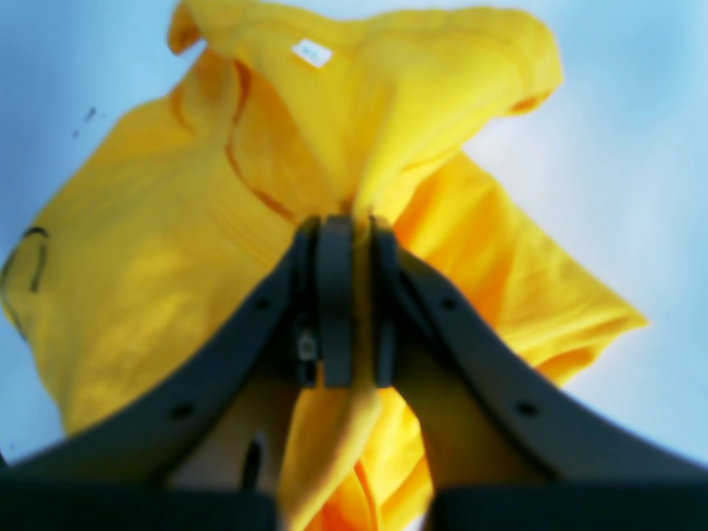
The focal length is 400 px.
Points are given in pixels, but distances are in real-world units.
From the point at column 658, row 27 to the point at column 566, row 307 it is 115 millimeters.
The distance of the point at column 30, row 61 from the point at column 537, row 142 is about 329 millimeters.
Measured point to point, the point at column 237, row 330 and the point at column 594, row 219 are 140 millimeters apart.
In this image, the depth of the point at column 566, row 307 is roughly 137 millimeters.
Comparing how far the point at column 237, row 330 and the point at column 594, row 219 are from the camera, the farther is the point at column 594, row 219.
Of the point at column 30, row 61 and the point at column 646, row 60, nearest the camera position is the point at column 646, row 60.
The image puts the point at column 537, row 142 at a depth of 162 millimeters.
